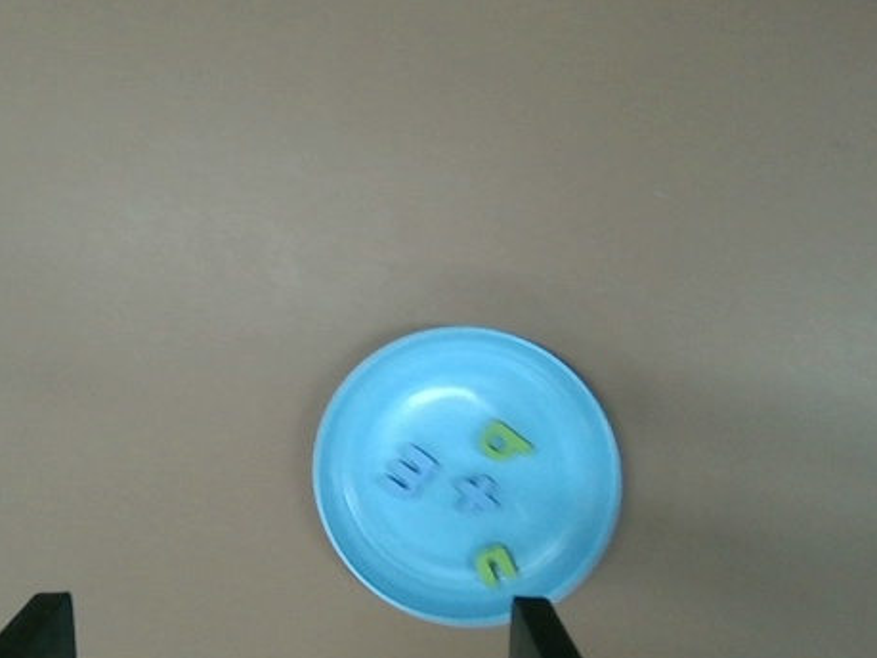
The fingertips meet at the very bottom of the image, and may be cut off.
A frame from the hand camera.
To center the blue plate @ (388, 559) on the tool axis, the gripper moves 2 inches to the right and 4 inches down.
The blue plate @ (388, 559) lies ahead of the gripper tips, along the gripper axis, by 13 inches.
